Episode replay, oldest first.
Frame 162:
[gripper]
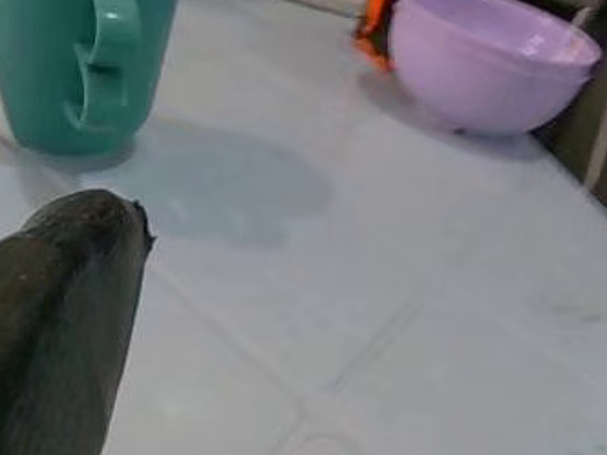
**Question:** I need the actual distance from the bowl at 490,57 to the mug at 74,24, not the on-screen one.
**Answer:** 0.277 m.

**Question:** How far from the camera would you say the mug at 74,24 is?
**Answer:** 0.273 m.

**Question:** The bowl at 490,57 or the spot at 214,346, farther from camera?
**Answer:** The bowl at 490,57.

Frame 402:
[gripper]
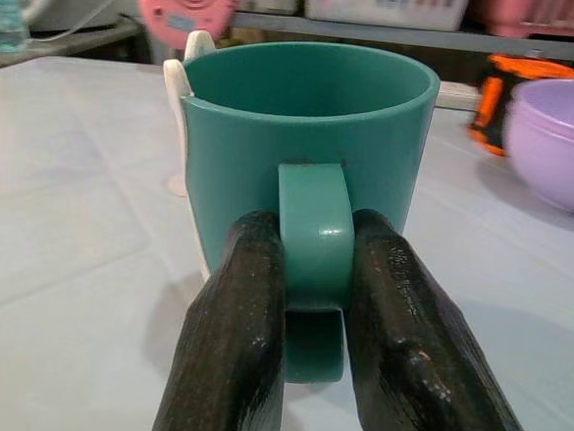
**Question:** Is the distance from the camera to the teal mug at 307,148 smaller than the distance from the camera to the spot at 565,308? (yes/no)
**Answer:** Yes.

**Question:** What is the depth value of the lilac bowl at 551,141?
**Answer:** 0.285 m.

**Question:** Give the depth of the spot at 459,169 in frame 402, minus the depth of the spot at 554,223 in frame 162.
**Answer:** -0.062 m.

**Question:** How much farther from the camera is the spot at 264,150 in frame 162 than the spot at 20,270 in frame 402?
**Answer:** 0.183 m.

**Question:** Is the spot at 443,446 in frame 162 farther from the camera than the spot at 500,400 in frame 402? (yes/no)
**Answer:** Yes.

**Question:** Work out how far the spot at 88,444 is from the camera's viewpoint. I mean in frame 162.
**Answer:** 0.082 m.

